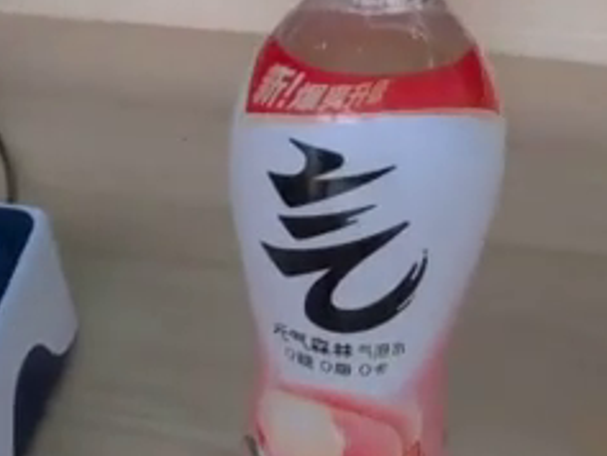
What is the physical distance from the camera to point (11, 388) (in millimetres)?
284

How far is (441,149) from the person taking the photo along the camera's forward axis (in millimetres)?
169

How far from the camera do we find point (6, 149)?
1.637 ft

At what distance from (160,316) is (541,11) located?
333 mm

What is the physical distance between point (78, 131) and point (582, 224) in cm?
29.9

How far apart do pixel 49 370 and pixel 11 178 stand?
18.0 cm

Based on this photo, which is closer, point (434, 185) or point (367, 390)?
point (434, 185)

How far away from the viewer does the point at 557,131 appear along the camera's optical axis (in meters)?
0.526

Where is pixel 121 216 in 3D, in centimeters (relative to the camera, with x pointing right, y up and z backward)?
(-9.7, 0.5, -44.5)

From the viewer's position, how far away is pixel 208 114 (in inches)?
21.26

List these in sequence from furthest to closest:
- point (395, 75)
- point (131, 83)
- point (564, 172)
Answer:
point (131, 83)
point (564, 172)
point (395, 75)

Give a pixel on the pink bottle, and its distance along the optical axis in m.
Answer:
(367, 216), 0.175 m

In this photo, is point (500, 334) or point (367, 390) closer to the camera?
point (367, 390)

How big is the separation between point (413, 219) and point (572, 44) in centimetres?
43.2

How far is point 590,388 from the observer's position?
352mm

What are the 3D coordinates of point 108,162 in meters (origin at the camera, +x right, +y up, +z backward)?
(-0.115, 0.037, -0.490)

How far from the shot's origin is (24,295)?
0.296 metres

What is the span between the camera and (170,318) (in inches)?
14.82
